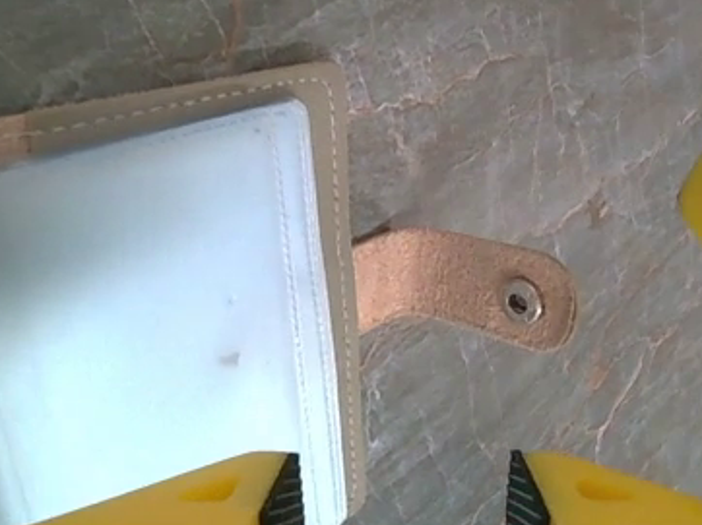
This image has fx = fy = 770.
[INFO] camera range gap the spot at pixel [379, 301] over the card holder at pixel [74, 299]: 5 centimetres
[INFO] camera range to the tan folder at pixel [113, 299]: 12 centimetres
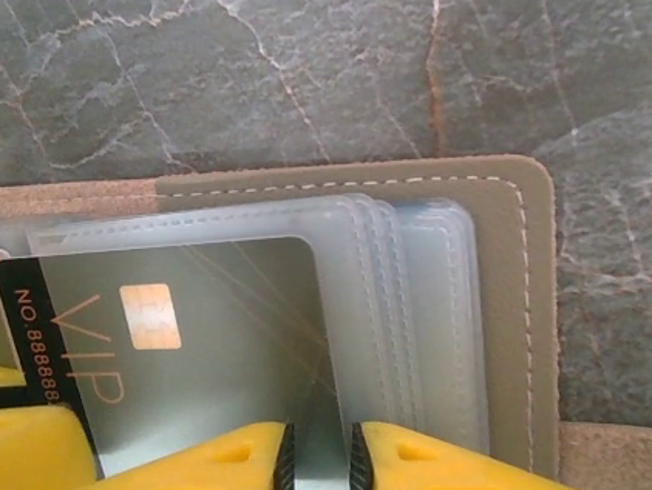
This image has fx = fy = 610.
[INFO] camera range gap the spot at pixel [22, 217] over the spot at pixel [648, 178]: 3 centimetres
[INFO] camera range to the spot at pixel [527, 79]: 8 centimetres
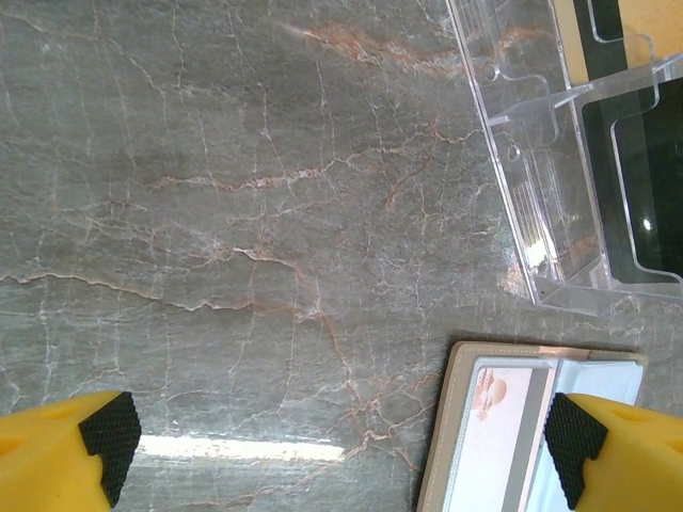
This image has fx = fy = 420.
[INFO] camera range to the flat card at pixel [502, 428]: 21 centimetres
